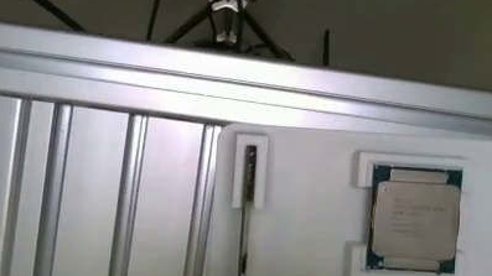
Which side should I shove the square processor from, left or right, so it slides out of the frame across the more distant side edge?
A: left
B: right
=> B
Which half, bottom or top, does the square processor occupy after the frame is given a three-quarter turn anticlockwise?
A: bottom
B: top
=> A
